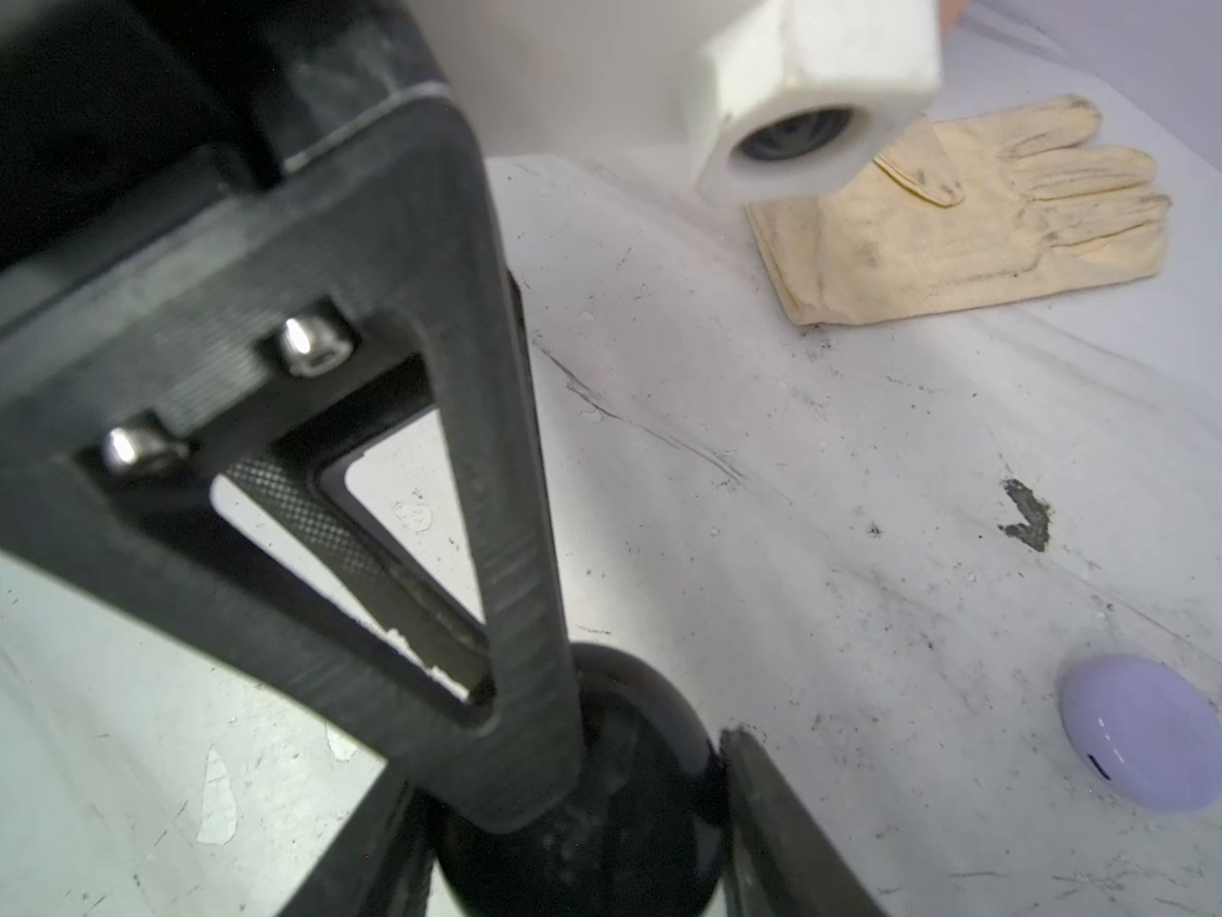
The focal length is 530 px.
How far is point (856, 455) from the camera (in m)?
0.25
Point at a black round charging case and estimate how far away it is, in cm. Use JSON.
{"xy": [642, 862], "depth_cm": 7.7}
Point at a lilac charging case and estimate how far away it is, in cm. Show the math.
Location: (1144, 742)
Endpoints: (1104, 780), (1184, 678)
Size in the image = sqrt((1184 - 1104)^2 + (780 - 678)^2) = 130 px
Physical size ≈ 4.9 cm
Distance = focal length * physical size / size in the image = 530 * 4.9 / 130 = 20.0 cm
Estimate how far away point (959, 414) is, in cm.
26.4
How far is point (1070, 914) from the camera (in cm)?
18.6
